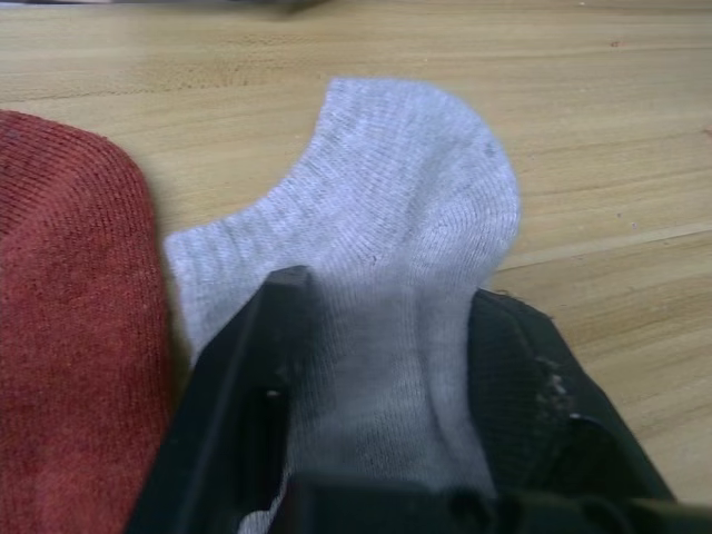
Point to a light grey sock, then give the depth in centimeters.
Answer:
(399,200), 10.6 centimeters

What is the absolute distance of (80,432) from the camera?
85 mm

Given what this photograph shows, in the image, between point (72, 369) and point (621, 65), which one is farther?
point (621, 65)

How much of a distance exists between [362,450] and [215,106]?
101 millimetres

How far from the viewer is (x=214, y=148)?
0.118 metres

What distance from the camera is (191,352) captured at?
0.093 meters

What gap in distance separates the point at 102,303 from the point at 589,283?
0.122 m

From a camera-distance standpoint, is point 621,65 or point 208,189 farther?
point 621,65

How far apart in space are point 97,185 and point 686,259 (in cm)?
16.2

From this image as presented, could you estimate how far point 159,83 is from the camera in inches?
5.03

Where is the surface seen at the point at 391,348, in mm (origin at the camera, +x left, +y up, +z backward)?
(-8, -18, -96)

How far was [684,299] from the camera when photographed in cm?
12.1

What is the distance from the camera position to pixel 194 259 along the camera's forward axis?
98 mm

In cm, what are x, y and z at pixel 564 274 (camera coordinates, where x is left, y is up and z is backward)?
(-5.7, -0.2, -11.9)

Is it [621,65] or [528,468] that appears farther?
[621,65]

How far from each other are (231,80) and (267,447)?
108 millimetres

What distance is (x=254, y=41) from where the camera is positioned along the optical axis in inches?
5.45

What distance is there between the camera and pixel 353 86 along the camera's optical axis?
0.117 meters
